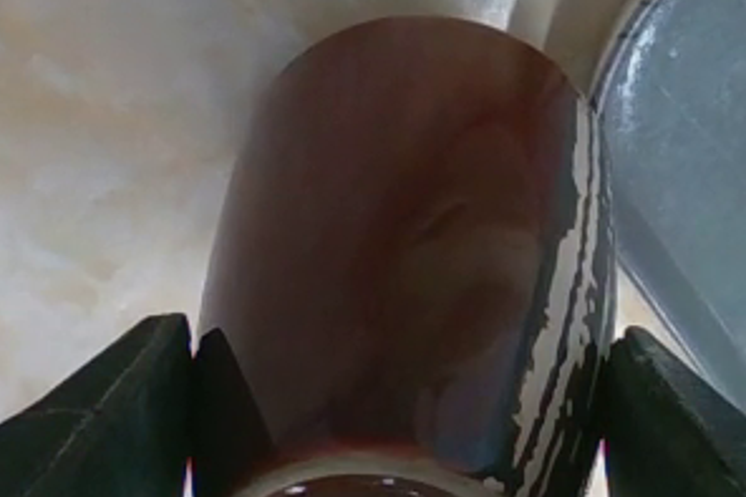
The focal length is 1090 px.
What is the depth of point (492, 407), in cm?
12.3
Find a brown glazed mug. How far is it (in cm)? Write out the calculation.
Pixel: (407, 296)
Edges: (201, 328), (595, 368)
Apparent span = √((595 - 201)² + (368 - 328)²) = 396 px
Real span ≈ 5.0 cm
Depth = focal length · real span / apparent span = 1090 · 5.0 / 396 = 13.8 cm
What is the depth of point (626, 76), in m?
0.215
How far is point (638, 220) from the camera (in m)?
0.234
